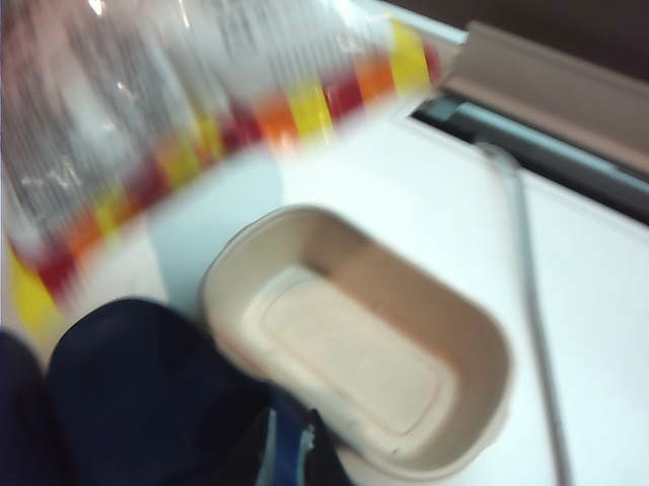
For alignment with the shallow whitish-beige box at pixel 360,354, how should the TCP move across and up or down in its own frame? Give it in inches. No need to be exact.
right by 1 in / down by 5 in
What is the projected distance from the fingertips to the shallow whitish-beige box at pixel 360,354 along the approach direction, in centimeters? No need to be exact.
about 16 cm
